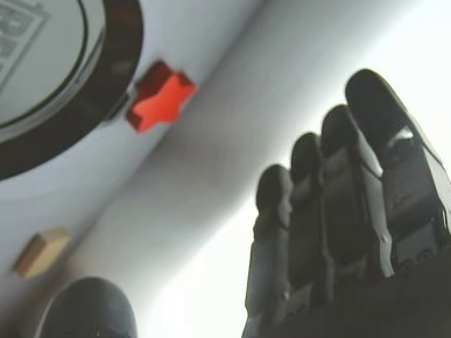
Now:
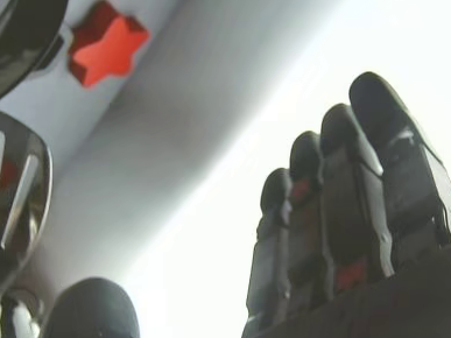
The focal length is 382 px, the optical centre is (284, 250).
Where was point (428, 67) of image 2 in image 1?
[443, 115]
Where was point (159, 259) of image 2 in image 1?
[190, 285]
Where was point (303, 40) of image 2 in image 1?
[330, 91]
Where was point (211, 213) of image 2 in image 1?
[241, 243]
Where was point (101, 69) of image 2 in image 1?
[154, 117]
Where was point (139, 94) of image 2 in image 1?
[181, 137]
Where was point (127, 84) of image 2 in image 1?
[172, 129]
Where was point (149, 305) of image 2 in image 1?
[179, 329]
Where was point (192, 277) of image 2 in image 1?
[221, 303]
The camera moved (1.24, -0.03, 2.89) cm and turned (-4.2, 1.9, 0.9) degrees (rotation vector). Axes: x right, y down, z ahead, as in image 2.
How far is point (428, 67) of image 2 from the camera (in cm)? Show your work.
Match in image 1: (443, 115)
Lens distortion: small
With the camera's turn undone = (443, 115) rotated by (4.2, -1.9, -0.9) degrees = (430, 82)
Shift in y = 82 - 67 = 15 px
Pixels from centre = 82 - 250 = -168 px
Depth = (focal length · move down - pixels from centre · move ahead) / shift = (382 · (-0.03) - (-168) · 2.89) / 15 = (-11.46 - (-485.52)) / 15 = 474.06 / 15 = 31.6 cm
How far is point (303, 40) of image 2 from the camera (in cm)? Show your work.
Match in image 1: (330, 91)
Lens distortion: small
With the camera's turn undone = (330, 91) rotated by (4.2, -1.9, -0.9) degrees = (316, 57)
Shift in y = 57 - 40 = 17 px
Pixels from centre = 57 - 250 = -193 px
Depth = (focal length · move down - pixels from centre · move ahead) / shift = (382 · (-0.03) - (-193) · 2.89) / 17 = (-11.46 - (-557.77)) / 17 = 546.31 / 17 = 32.1 cm
